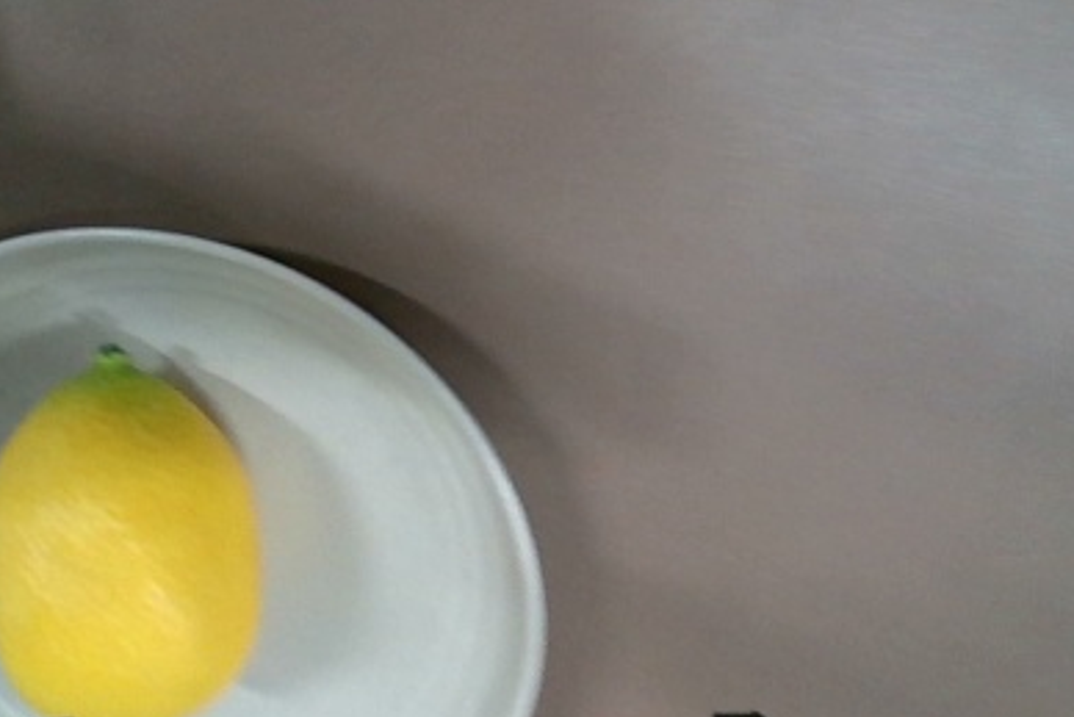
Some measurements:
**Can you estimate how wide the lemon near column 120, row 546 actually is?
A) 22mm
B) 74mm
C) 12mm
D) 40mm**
B) 74mm

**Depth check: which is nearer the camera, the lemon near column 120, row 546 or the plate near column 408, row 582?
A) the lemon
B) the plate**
A) the lemon

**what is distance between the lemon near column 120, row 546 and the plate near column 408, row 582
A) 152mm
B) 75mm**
B) 75mm

